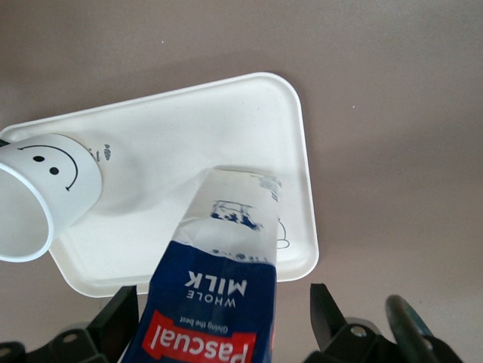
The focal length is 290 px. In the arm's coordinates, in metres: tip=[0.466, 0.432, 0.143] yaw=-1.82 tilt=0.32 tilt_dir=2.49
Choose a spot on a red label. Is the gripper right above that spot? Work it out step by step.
Red label: at (182, 344)
Where the gripper would land: (249, 185)
Offset right in the picture ≈ -0.011 m
Offset up in the picture ≈ 0.007 m, after correcting for the viewing angle (in raw pixels, the point is below the landing spot)
Picture right, in the arm's axes = (cos(yaw), sin(yaw)) = (cos(-1.82), sin(-1.82)) = (-0.247, -0.969)
Picture up, in the arm's axes = (-sin(yaw), cos(yaw)) = (0.969, -0.247)
Move = offset right × picture right + offset up × picture up = -0.011 × (-0.247, -0.969) + 0.007 × (0.969, -0.247) = (0.009, 0.009) m
New position = tip + move = (0.466, 0.432) + (0.009, 0.009) = (0.475, 0.441) m
Distance to move = √(0.009² + 0.009²) = 0.013 m
Lined up (within 0.02 m)? 0.013 < 0.02, so yes
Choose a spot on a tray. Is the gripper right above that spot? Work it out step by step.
Tray: at (155, 144)
Where the gripper would land: (249, 185)
Offset right in the picture ≈ -0.089 m
Offset up in the picture ≈ 0.043 m
Picture right, in the arm's axes = (cos(yaw), sin(yaw)) = (cos(-1.82), sin(-1.82)) = (-0.247, -0.969)
Picture up, in the arm's axes = (-sin(yaw), cos(yaw)) = (0.969, -0.247)
Move = offset right × picture right + offset up × picture up = -0.089 × (-0.247, -0.969) + 0.043 × (0.969, -0.247) = (0.064, 0.076) m
New position = tip + move = (0.466, 0.432) + (0.064, 0.076) = (0.530, 0.508) m
Distance to move = √(0.064² + 0.076²) = 0.099 m
Lined up (within 0.02 m)? 0.099 ≥ 0.02, so no
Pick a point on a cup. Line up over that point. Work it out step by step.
Cup: at (50, 183)
Where the gripper would land: (249, 185)
Offset right in the picture ≈ -0.153 m
Offset up in the picture ≈ 0.029 m
Picture right, in the arm's axes = (cos(yaw), sin(yaw)) = (cos(-1.82), sin(-1.82)) = (-0.247, -0.969)
Picture up, in the arm's axes = (-sin(yaw), cos(yaw)) = (0.969, -0.247)
Move = offset right × picture right + offset up × picture up = -0.153 × (-0.247, -0.969) + 0.029 × (0.969, -0.247) = (0.066, 0.141) m
New position = tip + move = (0.466, 0.432) + (0.066, 0.141) = (0.532, 0.573) m
Distance to move = √(0.066² + 0.141²) = 0.156 m
Lined up to begin with (within 0.02 m)? 0.156 ≥ 0.02, so no
